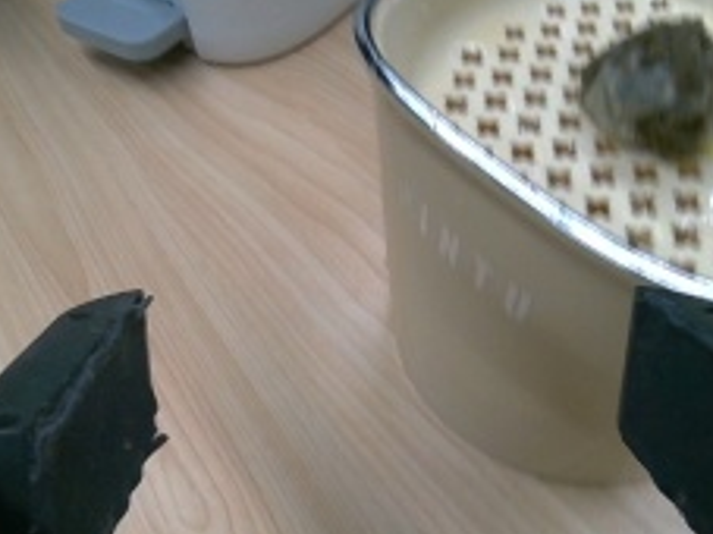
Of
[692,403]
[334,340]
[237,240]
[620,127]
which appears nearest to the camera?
[692,403]

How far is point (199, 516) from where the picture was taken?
0.228 m

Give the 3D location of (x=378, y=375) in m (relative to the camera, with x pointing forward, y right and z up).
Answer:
(0.259, 0.008, -0.041)

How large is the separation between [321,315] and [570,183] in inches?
5.08

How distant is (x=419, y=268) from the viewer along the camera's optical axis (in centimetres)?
20.1

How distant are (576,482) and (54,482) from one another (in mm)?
204

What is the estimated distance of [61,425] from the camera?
0.067m

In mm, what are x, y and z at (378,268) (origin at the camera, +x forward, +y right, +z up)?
(289, 9, -1)

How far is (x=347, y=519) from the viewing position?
0.228 metres

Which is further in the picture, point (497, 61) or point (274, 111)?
point (274, 111)

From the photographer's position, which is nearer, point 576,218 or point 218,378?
point 576,218

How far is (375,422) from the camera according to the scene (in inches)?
9.78

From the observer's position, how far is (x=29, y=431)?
6.4 centimetres

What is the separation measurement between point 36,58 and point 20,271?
0.496 feet

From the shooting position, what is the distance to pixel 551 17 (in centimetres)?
21.2

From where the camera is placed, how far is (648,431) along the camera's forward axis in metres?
0.095

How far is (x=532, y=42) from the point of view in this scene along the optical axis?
20.5cm

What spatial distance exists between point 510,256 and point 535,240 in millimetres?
11

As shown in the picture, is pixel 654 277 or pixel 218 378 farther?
pixel 218 378

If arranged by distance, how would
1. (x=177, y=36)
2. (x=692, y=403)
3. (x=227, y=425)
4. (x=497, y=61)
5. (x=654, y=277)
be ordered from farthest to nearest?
(x=177, y=36) → (x=227, y=425) → (x=497, y=61) → (x=654, y=277) → (x=692, y=403)

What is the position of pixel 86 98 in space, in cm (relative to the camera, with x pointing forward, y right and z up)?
(35.5, -14.3, 8.9)

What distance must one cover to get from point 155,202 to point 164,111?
63 millimetres

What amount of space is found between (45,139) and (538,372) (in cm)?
27.2
